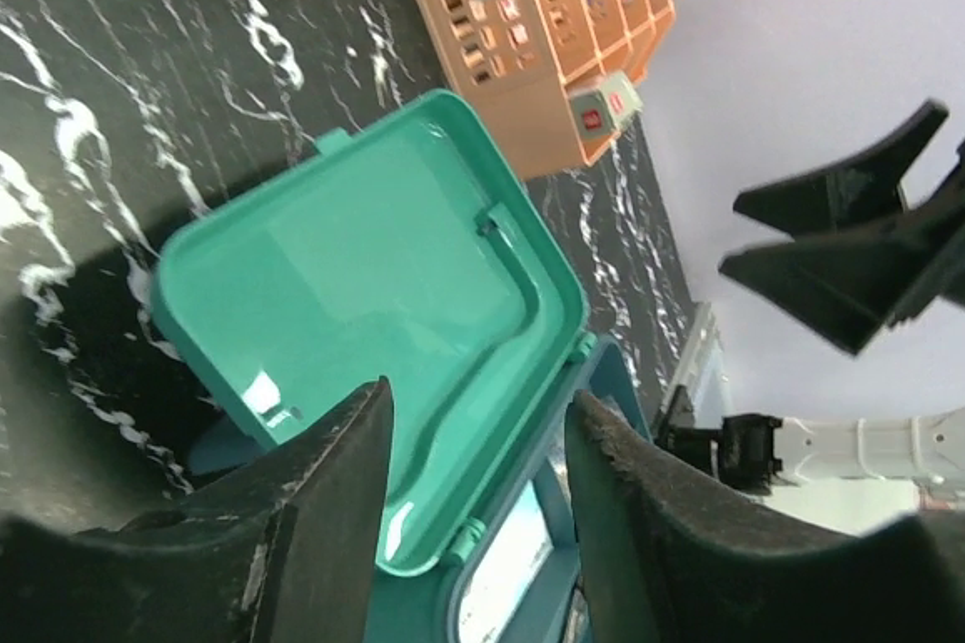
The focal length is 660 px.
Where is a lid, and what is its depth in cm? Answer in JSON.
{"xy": [399, 259], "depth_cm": 32.2}
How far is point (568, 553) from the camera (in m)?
0.36
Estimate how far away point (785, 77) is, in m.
0.79
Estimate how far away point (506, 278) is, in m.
0.38
